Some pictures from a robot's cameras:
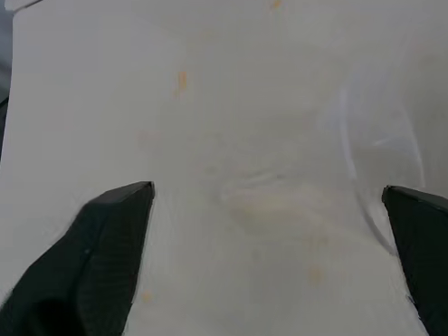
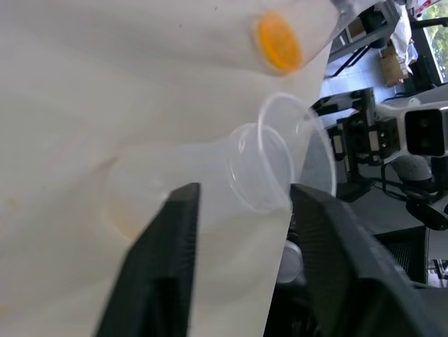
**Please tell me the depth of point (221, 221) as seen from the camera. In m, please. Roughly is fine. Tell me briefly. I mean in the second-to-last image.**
From the lens, point (221, 221) is about 0.20 meters away.

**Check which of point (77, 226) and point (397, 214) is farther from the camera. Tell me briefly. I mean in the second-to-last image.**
Of point (77, 226) and point (397, 214), the more distant from the viewpoint is point (397, 214).

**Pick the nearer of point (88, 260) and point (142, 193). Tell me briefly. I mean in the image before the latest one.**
Between point (88, 260) and point (142, 193), the one more in the foreground is point (88, 260).

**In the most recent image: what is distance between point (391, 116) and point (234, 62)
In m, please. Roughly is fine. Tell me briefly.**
In the real scene, point (391, 116) and point (234, 62) are separated by 0.18 meters, point to point.

